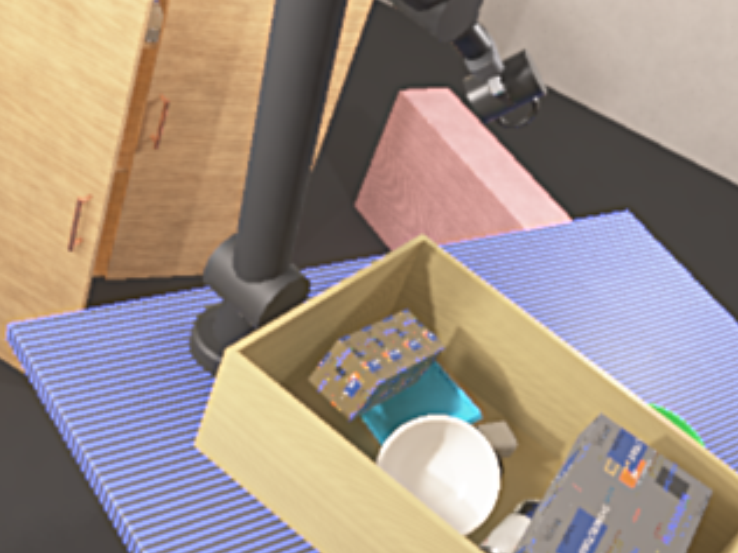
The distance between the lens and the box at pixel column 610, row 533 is one hundred twenty-eight centimetres.
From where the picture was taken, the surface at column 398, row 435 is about one hundred thirty-four centimetres away.
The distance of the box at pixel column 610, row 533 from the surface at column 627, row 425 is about twenty-four centimetres.
